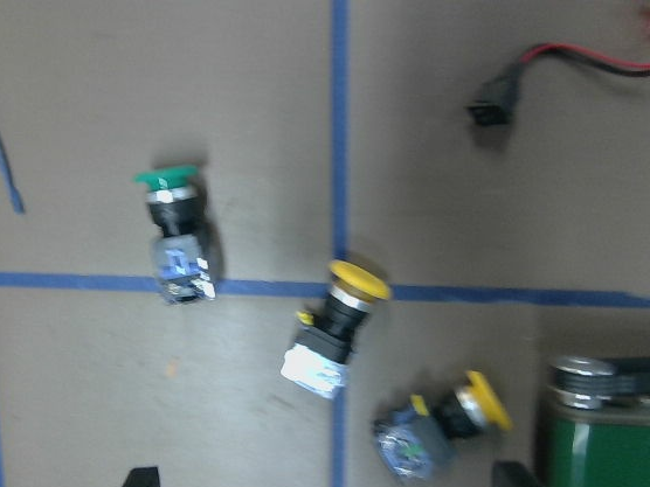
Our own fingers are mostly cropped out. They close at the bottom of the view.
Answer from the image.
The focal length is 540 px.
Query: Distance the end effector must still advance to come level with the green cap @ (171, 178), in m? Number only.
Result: 0.159
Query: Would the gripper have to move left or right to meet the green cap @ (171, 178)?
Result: left
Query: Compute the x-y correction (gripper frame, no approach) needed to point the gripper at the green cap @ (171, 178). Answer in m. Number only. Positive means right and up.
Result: (-0.075, 0.099)
